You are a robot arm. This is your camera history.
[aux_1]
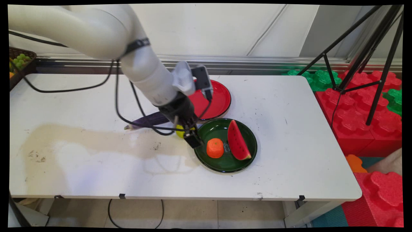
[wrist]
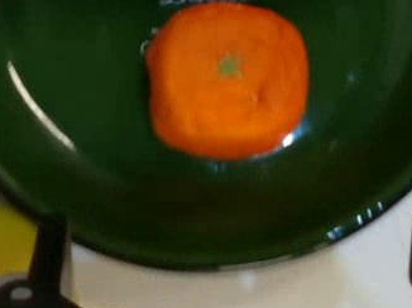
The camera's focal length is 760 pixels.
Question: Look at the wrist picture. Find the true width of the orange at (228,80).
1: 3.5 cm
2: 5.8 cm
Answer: 2

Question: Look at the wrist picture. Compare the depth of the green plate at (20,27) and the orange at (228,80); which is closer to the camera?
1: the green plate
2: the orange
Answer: 2

